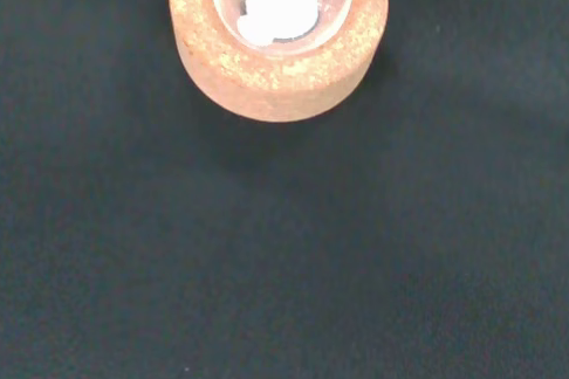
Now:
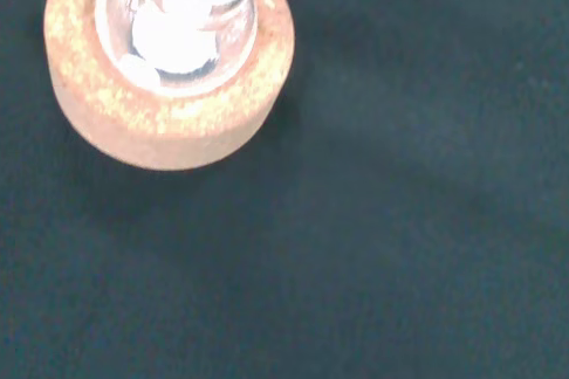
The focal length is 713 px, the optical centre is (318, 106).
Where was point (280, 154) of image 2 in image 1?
[381, 103]
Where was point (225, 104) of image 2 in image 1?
[329, 60]
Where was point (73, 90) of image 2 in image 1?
[198, 57]
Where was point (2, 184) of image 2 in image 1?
[147, 141]
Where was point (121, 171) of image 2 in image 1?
[243, 125]
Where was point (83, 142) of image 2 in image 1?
[210, 102]
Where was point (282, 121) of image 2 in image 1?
[381, 72]
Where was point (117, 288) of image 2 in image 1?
[248, 224]
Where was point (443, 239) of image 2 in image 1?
[540, 172]
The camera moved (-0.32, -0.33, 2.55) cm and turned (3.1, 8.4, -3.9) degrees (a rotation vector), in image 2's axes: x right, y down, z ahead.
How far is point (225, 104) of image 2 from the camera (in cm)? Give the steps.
Match in image 1: (329, 60)
Lens distortion: small
With the camera's turn undone = (329, 60) rotated by (-3.1, -8.4, 3.9) degrees = (226, 96)
Parallax in y = 96 - 104 = -8 px, too small to triangulate
Estimated depth: about 22.4 cm
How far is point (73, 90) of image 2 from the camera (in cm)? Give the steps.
Match in image 1: (198, 57)
Lens distortion: small
With the camera's turn undone = (198, 57) rotated by (-3.1, -8.4, 3.9) degrees = (90, 83)
Parallax in x = 90 - 73 = 17 px
Pixels from centre = 90 - 318 = -228 px
Depth = (focal length * move right - pixels from centre * move ahead) / parallax = (713 * (-0.32) - (-228) * 2.55) / 17 = (-228.16 - (-581.4)) / 17 = 353.24 / 17 = 20.8 cm
